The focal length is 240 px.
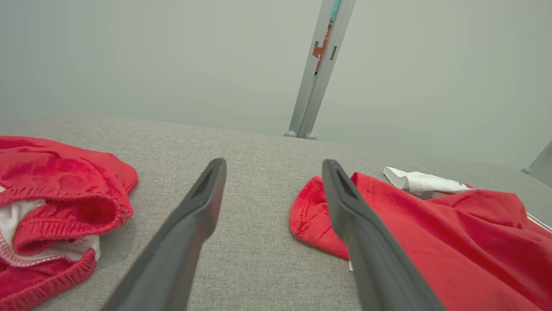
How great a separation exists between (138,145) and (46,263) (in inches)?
7.07

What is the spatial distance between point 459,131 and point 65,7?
1.167 meters

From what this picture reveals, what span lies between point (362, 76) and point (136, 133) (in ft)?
1.949

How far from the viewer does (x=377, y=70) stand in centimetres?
67.9

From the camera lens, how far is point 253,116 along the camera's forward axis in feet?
2.303

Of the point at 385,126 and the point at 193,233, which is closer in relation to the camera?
the point at 193,233

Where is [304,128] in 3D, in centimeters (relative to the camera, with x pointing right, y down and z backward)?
(8.8, -8.3, -74.9)

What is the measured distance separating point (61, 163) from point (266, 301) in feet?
0.686

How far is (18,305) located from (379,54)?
772 millimetres

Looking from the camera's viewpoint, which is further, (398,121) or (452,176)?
(398,121)

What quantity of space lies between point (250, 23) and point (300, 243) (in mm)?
534

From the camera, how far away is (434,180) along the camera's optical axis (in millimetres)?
296

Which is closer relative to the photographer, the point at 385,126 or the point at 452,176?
the point at 452,176

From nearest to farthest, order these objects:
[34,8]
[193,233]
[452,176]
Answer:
[193,233]
[452,176]
[34,8]

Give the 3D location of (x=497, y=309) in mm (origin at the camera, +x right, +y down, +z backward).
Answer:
(175, 122, -187)

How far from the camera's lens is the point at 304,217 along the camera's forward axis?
0.239 meters

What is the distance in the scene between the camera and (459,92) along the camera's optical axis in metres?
0.749

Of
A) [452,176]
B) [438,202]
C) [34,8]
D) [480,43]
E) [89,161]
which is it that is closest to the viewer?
[89,161]

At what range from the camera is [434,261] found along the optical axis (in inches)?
8.43

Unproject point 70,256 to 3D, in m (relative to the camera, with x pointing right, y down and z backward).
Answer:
(-0.141, 0.070, -0.156)

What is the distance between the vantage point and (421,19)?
0.620 m

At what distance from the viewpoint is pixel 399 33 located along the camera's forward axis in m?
0.633

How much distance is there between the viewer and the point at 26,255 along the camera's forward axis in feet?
0.466
